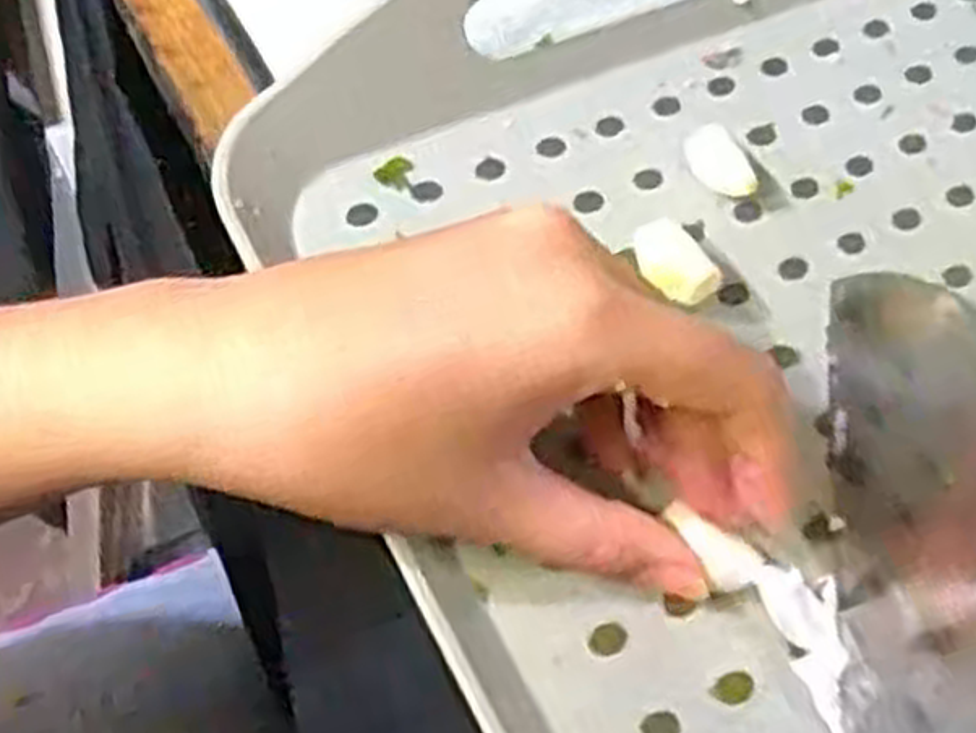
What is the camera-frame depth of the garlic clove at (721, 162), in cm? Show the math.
Opposite edges: (693, 131), (750, 197)
Real size across the view ≈ 2.5 cm
Apparent size = sqrt((750 - 693)^2 + (197 - 131)^2) = 87 px
Focal length ≈ 1200 px
Distance = focal length * real size / apparent size = 1200 * 2.5 / 87 = 34.5 cm
